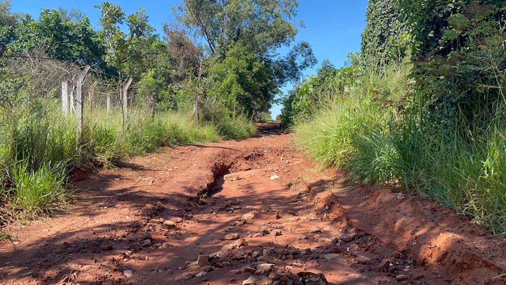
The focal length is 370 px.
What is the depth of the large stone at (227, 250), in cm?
321.1
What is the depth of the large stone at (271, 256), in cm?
294.5
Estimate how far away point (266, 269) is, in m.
2.582
